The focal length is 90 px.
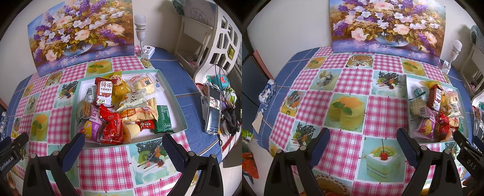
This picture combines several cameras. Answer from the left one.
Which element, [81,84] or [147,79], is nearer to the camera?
[147,79]

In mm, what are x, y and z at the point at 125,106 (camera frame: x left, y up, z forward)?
(-6, 0, 194)

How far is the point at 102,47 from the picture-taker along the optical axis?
1.213 ft

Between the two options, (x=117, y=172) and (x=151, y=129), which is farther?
(x=151, y=129)

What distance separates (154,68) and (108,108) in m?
0.28

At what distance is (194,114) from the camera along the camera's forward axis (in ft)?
0.80

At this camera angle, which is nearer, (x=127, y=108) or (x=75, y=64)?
(x=127, y=108)

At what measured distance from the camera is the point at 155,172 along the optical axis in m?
0.16

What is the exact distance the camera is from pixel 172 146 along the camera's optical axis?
0.252ft

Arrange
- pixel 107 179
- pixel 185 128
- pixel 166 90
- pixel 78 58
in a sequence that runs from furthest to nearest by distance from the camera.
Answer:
pixel 78 58, pixel 166 90, pixel 185 128, pixel 107 179

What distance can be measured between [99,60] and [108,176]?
458 mm

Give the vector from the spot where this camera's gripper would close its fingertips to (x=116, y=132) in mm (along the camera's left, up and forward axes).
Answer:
(14, -13, 42)

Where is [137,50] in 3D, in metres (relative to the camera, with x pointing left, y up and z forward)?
(-0.083, 0.316, 0.447)

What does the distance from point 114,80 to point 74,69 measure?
0.898 ft

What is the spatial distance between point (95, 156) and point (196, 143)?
28.4cm

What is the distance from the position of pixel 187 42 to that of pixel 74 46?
0.70 m

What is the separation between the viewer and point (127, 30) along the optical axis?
0.32 metres

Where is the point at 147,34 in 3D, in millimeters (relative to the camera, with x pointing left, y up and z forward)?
(-151, 436, 421)

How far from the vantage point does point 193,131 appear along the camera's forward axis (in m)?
0.21

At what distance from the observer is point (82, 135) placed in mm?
96

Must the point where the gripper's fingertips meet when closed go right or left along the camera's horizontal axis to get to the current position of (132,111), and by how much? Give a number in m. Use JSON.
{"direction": "right", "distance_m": 0.021}

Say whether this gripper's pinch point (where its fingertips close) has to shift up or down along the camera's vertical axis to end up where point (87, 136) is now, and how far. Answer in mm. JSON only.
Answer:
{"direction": "down", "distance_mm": 32}

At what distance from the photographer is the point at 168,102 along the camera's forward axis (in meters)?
0.27

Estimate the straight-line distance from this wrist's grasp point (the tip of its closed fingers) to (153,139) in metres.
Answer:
0.10

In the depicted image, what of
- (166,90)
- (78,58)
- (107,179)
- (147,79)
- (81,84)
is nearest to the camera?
(107,179)

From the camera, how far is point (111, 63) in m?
0.38

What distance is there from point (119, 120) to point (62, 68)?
451mm
